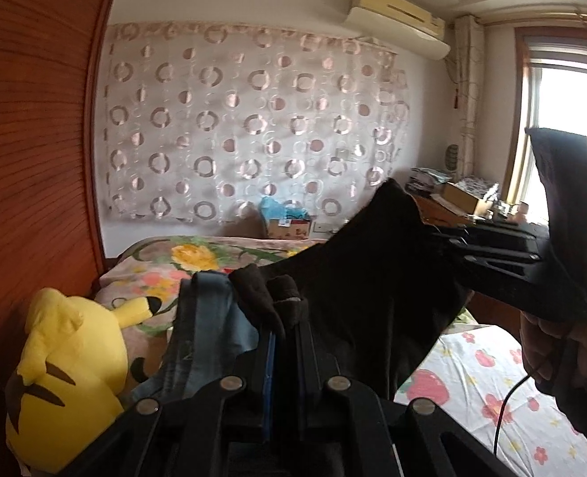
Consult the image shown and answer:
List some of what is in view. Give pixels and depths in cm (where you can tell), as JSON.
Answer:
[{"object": "yellow plush toy", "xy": [67, 364], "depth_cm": 30.3}, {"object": "black pants", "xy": [361, 284]}]

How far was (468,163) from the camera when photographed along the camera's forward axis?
5.920 feet

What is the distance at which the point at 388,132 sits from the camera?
1.931m

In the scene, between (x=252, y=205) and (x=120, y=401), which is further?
(x=252, y=205)

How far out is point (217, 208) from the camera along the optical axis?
75.18 inches

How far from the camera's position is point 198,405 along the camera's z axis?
0.060 metres

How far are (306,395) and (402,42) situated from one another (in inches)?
93.58

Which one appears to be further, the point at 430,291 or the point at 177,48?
the point at 177,48

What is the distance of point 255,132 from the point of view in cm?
176.9

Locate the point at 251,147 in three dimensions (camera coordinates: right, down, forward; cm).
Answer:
(-28.7, -63.2, 180.7)

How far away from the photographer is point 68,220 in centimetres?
66.3

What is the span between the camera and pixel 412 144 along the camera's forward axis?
2040mm

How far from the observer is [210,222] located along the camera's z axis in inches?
76.30

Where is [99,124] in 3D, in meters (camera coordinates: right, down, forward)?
(-1.339, -0.826, 1.430)

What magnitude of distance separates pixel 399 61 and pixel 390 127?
1.936ft

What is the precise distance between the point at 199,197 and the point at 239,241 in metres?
0.725

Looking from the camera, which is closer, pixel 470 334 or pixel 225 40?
pixel 470 334

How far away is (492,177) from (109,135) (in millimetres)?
2805
